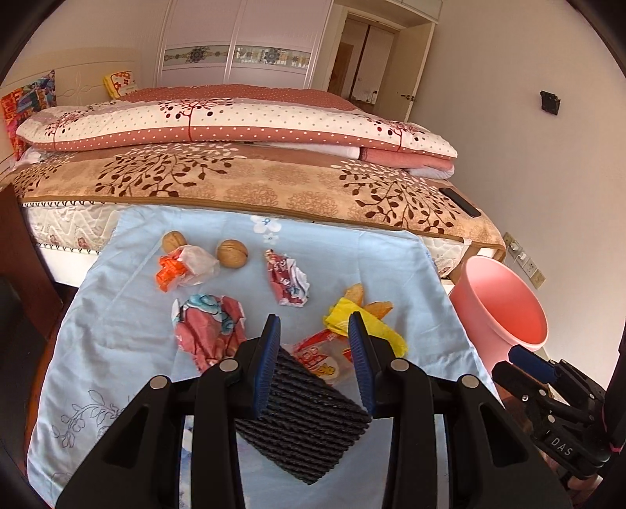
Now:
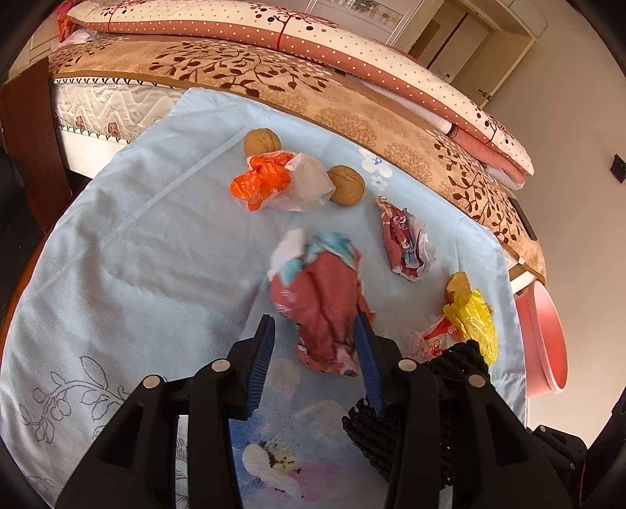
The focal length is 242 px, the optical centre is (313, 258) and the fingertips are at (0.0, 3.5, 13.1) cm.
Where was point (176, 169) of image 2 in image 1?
[125, 275]
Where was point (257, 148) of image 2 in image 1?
[169, 246]
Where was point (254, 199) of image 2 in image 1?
[165, 285]
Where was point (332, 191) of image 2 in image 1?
[217, 263]
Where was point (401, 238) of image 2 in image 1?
[280, 278]
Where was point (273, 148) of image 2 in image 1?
[179, 244]
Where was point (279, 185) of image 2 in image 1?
[179, 272]
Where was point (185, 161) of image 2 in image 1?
[130, 268]
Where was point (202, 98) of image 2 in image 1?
[133, 216]
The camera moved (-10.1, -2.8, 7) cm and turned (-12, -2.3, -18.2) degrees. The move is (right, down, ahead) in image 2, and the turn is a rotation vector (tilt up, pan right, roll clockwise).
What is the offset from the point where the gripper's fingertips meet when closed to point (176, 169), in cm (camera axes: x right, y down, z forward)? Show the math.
In image 1: (125, 275)
Lens distortion: too large to triangulate
Depth by eye: about 16.1 cm
Right of the camera: about -11.0 cm
Down from the camera: about -7.1 cm
Offset = (right, down, depth) - fingertips = (-11.0, -7.1, 16.1) - (0.0, 3.5, 13.1) = (-11.0, -10.6, 3.0) cm
If I closed now, would that point be between the fingertips? no
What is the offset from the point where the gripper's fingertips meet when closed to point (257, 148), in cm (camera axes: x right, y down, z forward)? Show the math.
In image 1: (169, 246)
Lens distortion: too large to triangulate
Depth by eye: about 18.6 cm
Right of the camera: about -4.8 cm
Down from the camera: about -9.4 cm
Offset = (right, down, depth) - fingertips = (-4.8, -9.4, 18.6) - (0.0, 3.5, 13.1) = (-4.8, -12.9, 5.5) cm
If I closed now, would that point be between the fingertips? no
